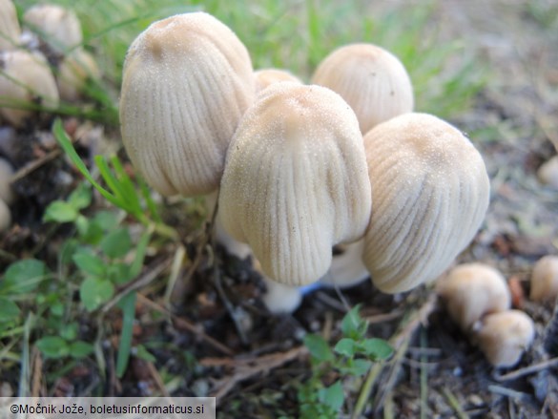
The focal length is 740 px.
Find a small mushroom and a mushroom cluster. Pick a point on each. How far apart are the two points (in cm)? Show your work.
Small mushroom: pixel (297, 181), depth ≈ 10.4 cm
Mushroom cluster: pixel (303, 158), depth ≈ 10.3 cm
Gap across the image ≈ 0.3 cm
Depth gap = 10.4 - 10.3 = 0.1 cm
Total distance = √(gap across the image² + depth gap²) = √(0.3² + 0.1²) = 0.3 cm
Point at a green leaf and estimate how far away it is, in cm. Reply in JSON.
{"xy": [126, 332], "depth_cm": 12.3}
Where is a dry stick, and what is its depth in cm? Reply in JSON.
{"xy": [250, 367], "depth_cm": 12.8}
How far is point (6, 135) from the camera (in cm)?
14.1
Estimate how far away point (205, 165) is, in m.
0.11
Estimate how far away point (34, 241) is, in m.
0.14
